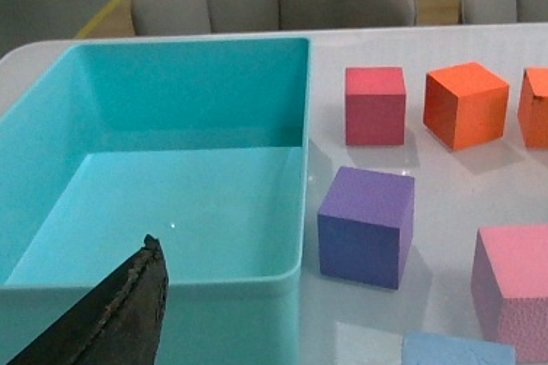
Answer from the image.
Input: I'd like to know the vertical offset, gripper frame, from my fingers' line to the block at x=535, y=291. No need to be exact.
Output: down 19cm
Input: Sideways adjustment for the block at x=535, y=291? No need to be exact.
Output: right 11cm
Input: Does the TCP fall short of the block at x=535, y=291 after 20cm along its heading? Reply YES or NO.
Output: NO
